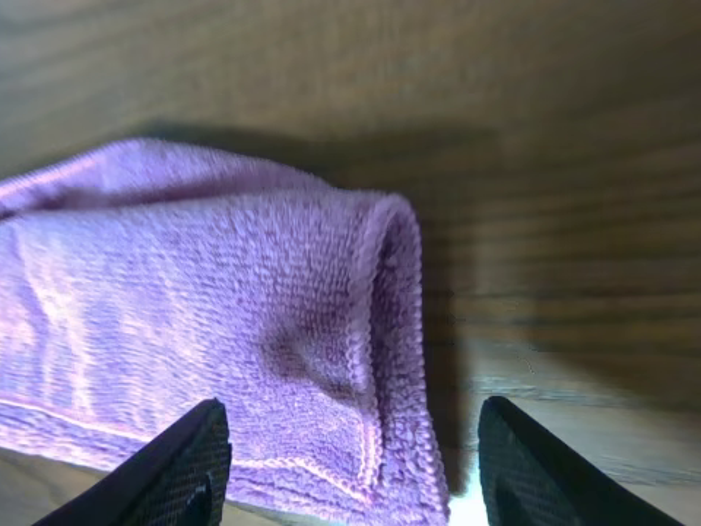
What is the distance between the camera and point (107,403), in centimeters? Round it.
16 centimeters.
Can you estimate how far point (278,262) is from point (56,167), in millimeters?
125 millimeters.
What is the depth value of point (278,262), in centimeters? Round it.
11 centimeters.
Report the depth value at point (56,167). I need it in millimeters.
183 millimeters.
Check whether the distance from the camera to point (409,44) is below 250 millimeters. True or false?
True.
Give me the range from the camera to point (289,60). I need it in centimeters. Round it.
14 centimeters.
